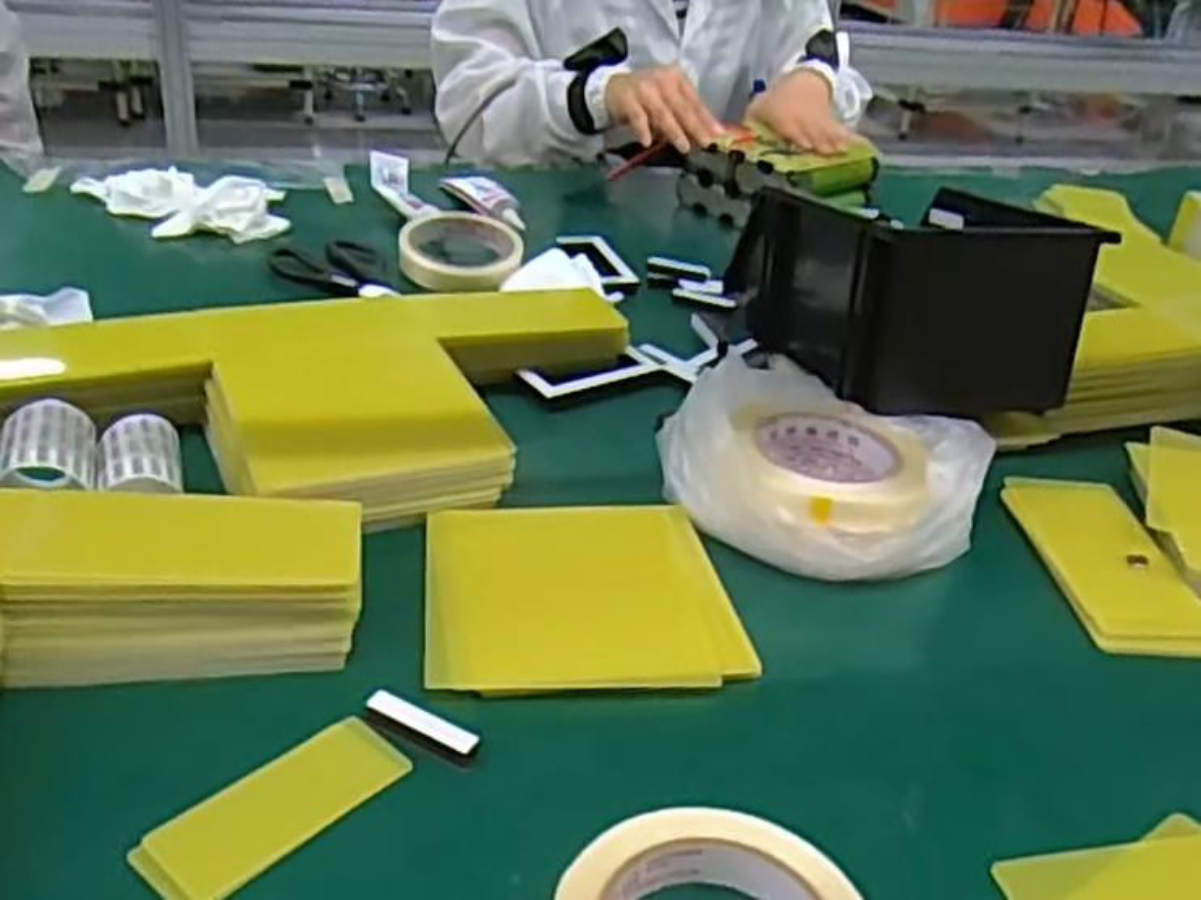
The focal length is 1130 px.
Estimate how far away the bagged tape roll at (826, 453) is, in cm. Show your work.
Endpoints: (660, 426), (971, 533)
Real span ≈ 18.9 cm
Span in the image = √((971 - 660)² + (533 - 426)²) = 329 px
Depth = focal length · real span / span in the image = 1130 · 18.9 / 329 = 64.9 cm
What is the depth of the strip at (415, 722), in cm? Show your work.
Endpoints: (370, 696), (476, 749)
Real span ≈ 5.0 cm
Span in the image = √((476 - 370)² + (749 - 696)²) = 119 px
Depth = focal length · real span / span in the image = 1130 · 5.0 / 119 = 47.5 cm
